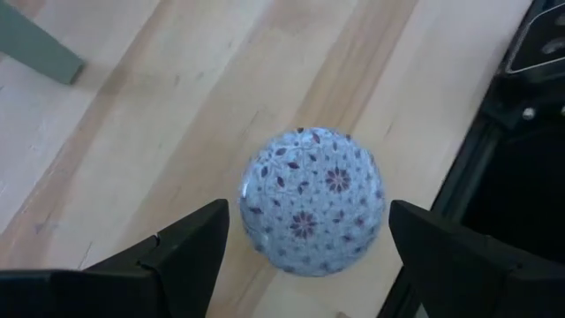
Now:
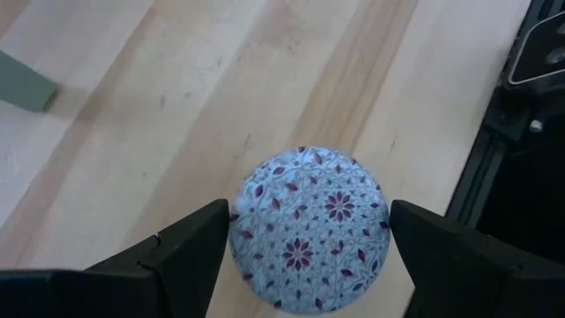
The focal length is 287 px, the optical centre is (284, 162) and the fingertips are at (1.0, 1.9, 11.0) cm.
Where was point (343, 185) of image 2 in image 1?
[340, 160]
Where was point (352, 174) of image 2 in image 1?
[348, 150]
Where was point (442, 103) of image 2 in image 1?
[440, 91]
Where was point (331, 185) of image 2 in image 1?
[329, 162]
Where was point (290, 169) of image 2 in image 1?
[291, 149]
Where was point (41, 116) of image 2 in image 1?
[69, 88]
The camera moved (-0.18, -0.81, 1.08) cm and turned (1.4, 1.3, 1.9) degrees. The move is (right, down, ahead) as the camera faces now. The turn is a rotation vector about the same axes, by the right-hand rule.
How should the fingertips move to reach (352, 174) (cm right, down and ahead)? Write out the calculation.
Same point in image 1: (348, 150)
Lens distortion: small
Without the rotation = (348, 150) rotated by (-1.4, -1.3, -1.9) degrees = (341, 155)
Parallax in y = 155 - 174 = -19 px
Pixels from centre = 155 - 162 = -7 px
Depth = (focal length * move down - pixels from centre * move ahead) / parallax = (287 * (-0.81) - (-7) * 1.08) / (-19) = (-232.47 - (-7.56)) / (-19) = -224.91 / (-19) = 11.8 cm
Right of the camera = (x - centre x) * depth / focal length = (352 - 284) * 11.8 / 287 = 2.8 cm
Down from the camera = (y - centre y) * depth / focal length = (174 - 162) * 11.8 / 287 = 0.5 cm
Offset = (right, down, depth) - fingertips = (2.8, 0.5, 11.8) - (1.0, 1.9, 11.0) = (1.8, -1.4, 0.8) cm
Between the fingers? maybe
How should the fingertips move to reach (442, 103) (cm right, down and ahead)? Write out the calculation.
Same point in image 1: (440, 91)
Lens distortion: small
Without the rotation = (440, 91) rotated by (-1.4, -1.3, -1.9) degrees = (429, 94)
Parallax in x = 429 - 442 = -13 px
Pixels from centre = 429 - 284 = 145 px
Depth = (focal length * move right - pixels from centre * move ahead) / parallax = (287 * (-0.18) - 145 * 1.08) / (-13) = (-51.66 - 156.6) / (-13) = -208.26 / (-13) = 16.0 cm
Right of the camera = (x - centre x) * depth / focal length = (442 - 284) * 16.0 / 287 = 8.8 cm
Down from the camera = (y - centre y) * depth / focal length = (103 - 162) * 16.0 / 287 = -3.3 cm
Offset = (right, down, depth) - fingertips = (8.8, -3.3, 16.0) - (1.0, 1.9, 11.0) = (7.8, -5.2, 5.0) cm
Between the fingers? no
